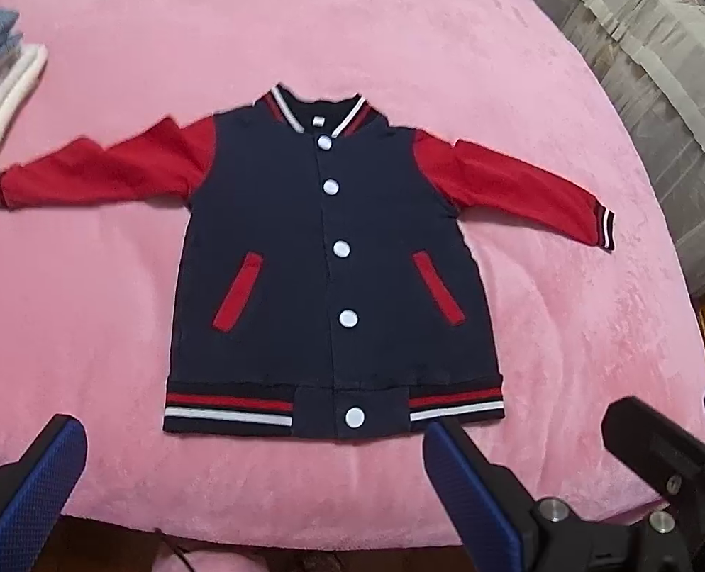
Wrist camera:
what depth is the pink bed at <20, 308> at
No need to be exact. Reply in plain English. Around 394 mm.
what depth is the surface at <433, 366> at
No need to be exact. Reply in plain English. Around 477 mm.
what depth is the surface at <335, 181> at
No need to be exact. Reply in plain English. Around 577 mm.
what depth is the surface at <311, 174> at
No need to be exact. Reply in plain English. Around 573 mm.
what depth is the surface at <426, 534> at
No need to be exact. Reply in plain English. Around 419 mm.
